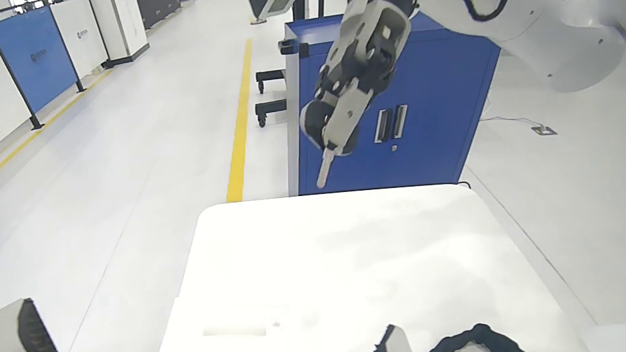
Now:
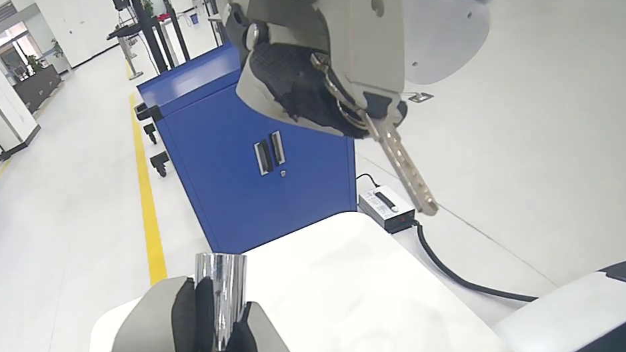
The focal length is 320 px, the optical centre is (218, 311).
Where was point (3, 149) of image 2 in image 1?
[109, 56]
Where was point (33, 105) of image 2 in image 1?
[147, 23]
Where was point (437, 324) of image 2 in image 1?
[512, 282]
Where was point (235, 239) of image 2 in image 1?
hidden
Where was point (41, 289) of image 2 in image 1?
[119, 194]
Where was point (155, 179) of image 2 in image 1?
[253, 126]
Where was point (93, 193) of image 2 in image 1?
[188, 123]
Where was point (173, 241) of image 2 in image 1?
[255, 188]
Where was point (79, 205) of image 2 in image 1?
[171, 130]
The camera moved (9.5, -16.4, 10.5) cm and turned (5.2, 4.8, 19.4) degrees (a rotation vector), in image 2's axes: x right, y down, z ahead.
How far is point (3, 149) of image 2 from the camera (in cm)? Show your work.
In image 1: (109, 56)
Lens distortion: too large to triangulate
Depth by eye ≈ 511.6 cm
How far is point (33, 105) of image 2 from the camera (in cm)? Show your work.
In image 1: (147, 23)
Lens distortion: too large to triangulate
Depth by eye ≈ 592.4 cm
